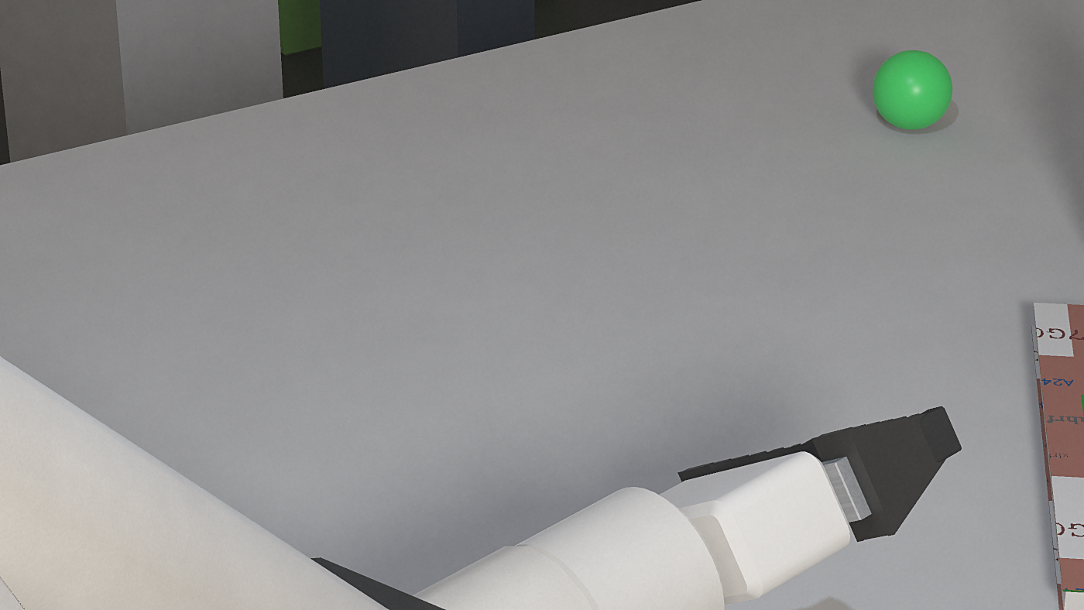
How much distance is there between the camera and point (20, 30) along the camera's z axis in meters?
2.96

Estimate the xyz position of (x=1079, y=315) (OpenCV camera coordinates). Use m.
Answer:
(0.247, 0.005, 1.236)

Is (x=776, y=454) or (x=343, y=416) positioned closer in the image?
(x=776, y=454)

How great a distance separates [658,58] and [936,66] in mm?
181

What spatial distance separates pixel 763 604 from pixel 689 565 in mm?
175

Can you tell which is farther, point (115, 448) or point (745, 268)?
point (745, 268)

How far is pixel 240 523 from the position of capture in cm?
69.2

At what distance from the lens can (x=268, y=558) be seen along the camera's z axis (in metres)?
0.70

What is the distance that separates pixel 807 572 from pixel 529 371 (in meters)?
0.20

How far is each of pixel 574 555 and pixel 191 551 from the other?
0.799ft

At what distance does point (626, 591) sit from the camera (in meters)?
0.87

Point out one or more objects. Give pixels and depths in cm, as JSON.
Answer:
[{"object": "ball", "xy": [912, 90], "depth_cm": 142.4}]

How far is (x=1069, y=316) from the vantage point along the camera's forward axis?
1235mm

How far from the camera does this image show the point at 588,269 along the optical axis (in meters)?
1.31

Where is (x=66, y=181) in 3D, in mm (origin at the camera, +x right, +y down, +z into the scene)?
(-248, -64, 1399)

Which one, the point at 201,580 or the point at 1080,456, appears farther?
the point at 1080,456

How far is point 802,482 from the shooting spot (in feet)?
2.96

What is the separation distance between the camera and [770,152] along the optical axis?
142.7cm
